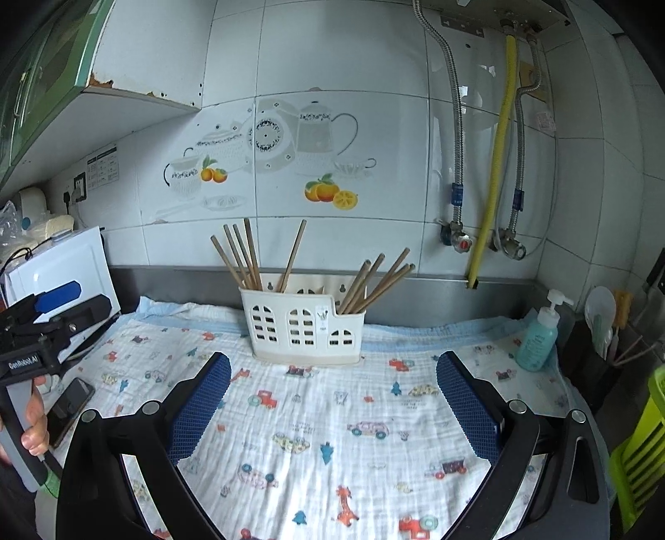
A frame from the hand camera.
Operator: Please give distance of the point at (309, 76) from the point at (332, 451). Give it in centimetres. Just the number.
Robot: 61.1
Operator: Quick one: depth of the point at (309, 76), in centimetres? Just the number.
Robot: 36.5
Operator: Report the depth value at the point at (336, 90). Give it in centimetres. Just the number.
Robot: 37.6
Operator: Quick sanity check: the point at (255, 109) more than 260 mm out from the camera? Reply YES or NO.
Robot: YES.
